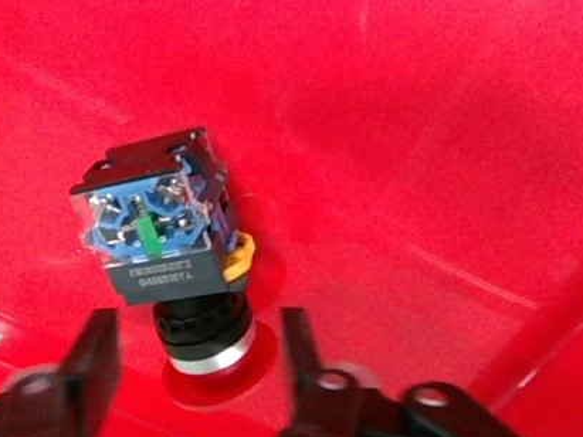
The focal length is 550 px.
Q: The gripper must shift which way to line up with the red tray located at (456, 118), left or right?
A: right
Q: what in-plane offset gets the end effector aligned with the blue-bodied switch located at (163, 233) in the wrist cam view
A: left: 0.7 centimetres / up: 4.5 centimetres
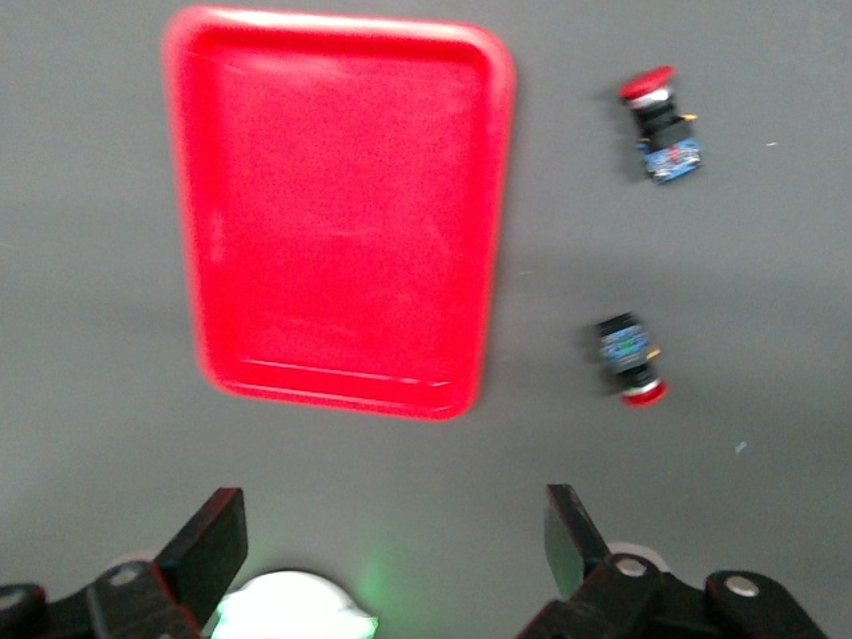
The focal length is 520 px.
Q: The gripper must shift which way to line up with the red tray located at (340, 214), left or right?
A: left
